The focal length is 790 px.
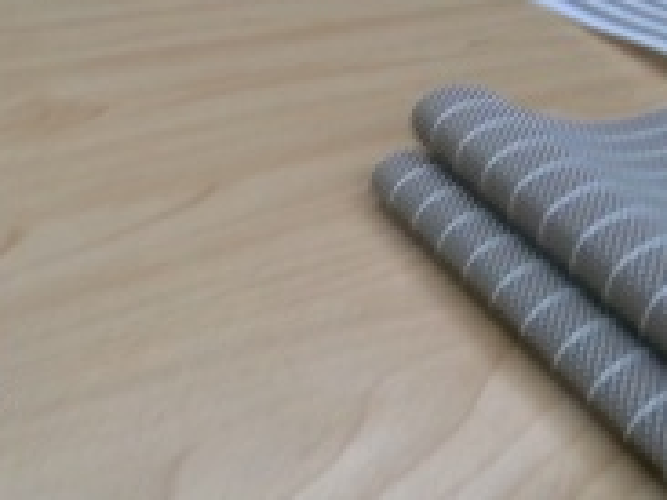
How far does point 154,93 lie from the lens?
31.2cm

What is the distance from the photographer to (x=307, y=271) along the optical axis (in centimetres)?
24.2

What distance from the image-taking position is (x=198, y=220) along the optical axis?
0.254 m

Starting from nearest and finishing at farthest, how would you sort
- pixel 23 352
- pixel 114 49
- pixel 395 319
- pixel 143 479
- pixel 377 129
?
1. pixel 143 479
2. pixel 23 352
3. pixel 395 319
4. pixel 377 129
5. pixel 114 49

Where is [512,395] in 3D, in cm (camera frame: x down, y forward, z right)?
(3.9, 21.2, 4.8)

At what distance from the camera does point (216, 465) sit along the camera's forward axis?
18.5 centimetres

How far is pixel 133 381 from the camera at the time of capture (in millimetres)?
202

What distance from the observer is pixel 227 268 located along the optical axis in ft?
0.783

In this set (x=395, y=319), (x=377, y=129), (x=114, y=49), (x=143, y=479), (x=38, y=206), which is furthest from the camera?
(x=114, y=49)

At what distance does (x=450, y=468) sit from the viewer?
192 mm

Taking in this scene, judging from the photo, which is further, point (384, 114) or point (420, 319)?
point (384, 114)

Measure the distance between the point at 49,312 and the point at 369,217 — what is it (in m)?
0.106

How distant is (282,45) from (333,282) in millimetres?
156

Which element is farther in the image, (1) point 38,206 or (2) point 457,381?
(1) point 38,206

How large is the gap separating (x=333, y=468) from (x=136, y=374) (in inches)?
2.24

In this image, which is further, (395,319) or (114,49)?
(114,49)

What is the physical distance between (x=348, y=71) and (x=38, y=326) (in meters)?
0.185

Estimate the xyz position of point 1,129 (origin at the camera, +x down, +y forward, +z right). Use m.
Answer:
(-0.043, 0.281, -0.118)

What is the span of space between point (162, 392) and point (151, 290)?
3.8 centimetres

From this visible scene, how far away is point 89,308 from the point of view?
8.66 inches

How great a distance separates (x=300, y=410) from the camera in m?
0.201

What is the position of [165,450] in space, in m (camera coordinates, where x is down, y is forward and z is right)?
(0.048, 0.187, -0.040)

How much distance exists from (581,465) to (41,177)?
189 mm
